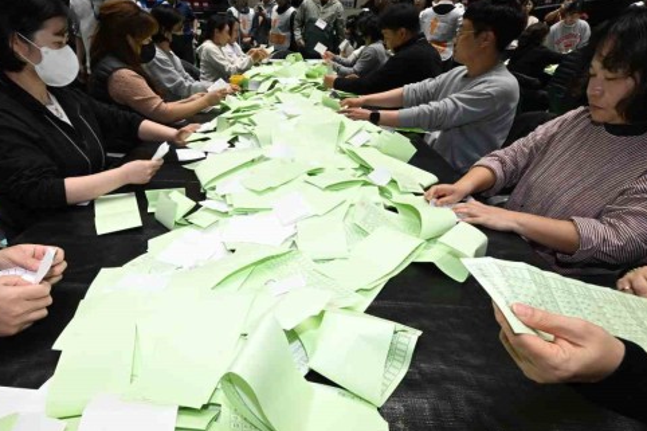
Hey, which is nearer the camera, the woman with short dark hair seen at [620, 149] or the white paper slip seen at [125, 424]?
The white paper slip.
